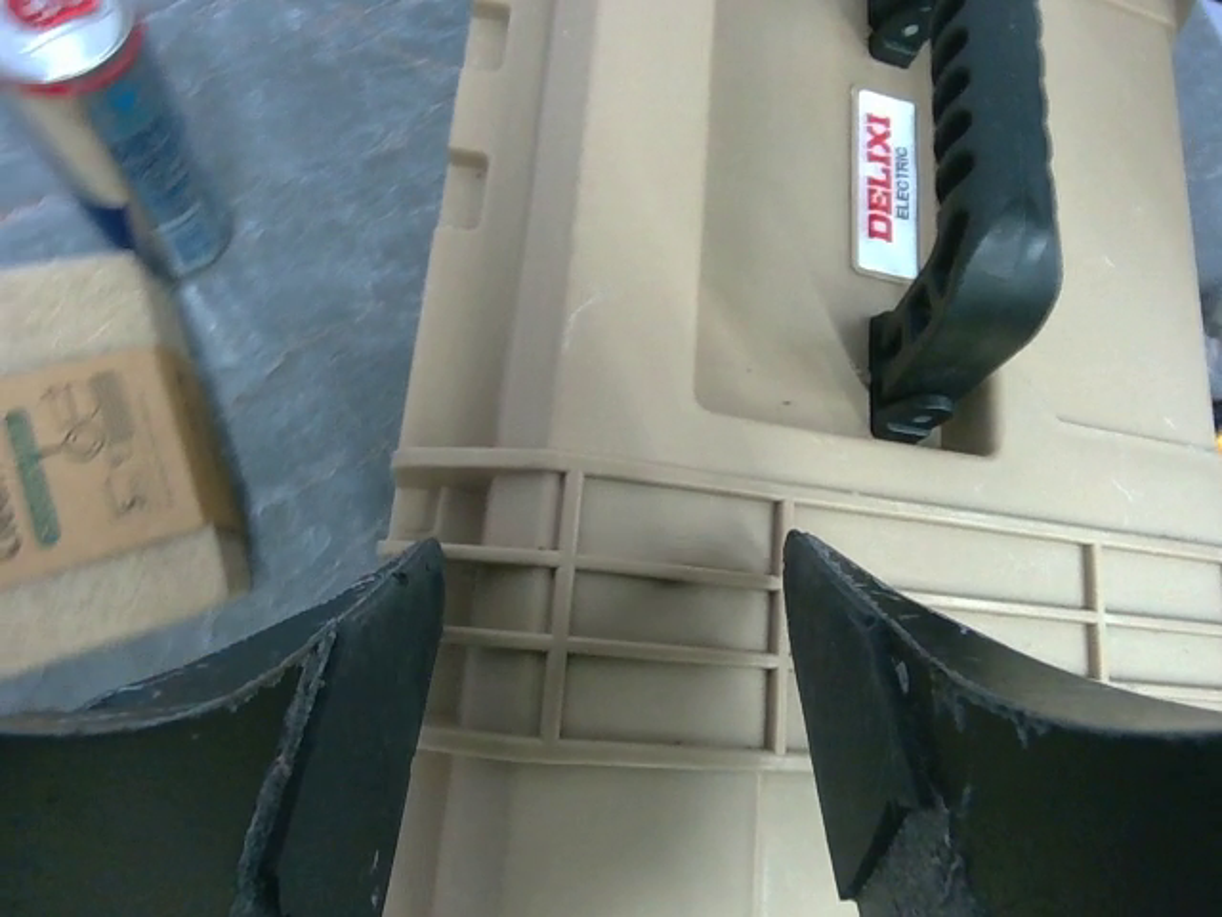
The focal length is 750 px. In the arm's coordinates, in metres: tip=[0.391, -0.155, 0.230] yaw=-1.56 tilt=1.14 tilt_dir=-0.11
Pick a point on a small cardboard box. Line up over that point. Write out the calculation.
Small cardboard box: at (96, 480)
Going straight down, the gripper lands at: (612, 559)
Gap right in the image: about -0.157 m
Gap up in the image: about 0.044 m
Image right, in the arm's axes = (cos(yaw), sin(yaw)) = (cos(-1.56), sin(-1.56)) = (0.011, -1.000)
Image up, in the arm's axes = (-sin(yaw), cos(yaw)) = (1.000, 0.011)
Move = gap right * image right + gap up * image up = -0.157 * (0.011, -1.000) + 0.044 * (1.000, 0.011) = (0.042, 0.157) m
Target = tip + move = (0.391, -0.155) + (0.042, 0.157) = (0.433, 0.002) m
Distance to move = sqrt(0.042^2 + 0.157^2) = 0.163 m
Already lined up (within 0.02 m)? 0.163 >= 0.02, so no
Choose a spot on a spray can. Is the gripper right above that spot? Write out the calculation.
Spray can: at (115, 134)
Going straight down, the gripper lands at: (612, 559)
Gap right in the image: about -0.148 m
Gap up in the image: about 0.152 m
Image right, in the arm's axes = (cos(yaw), sin(yaw)) = (cos(-1.56), sin(-1.56)) = (0.011, -1.000)
Image up, in the arm's axes = (-sin(yaw), cos(yaw)) = (1.000, 0.011)
Move = gap right * image right + gap up * image up = -0.148 * (0.011, -1.000) + 0.152 * (1.000, 0.011) = (0.150, 0.150) m
Target = tip + move = (0.391, -0.155) + (0.150, 0.150) = (0.541, -0.005) m
Distance to move = sqrt(0.150^2 + 0.150^2) = 0.212 m
Lined up (within 0.02 m)? 0.212 >= 0.02, so no
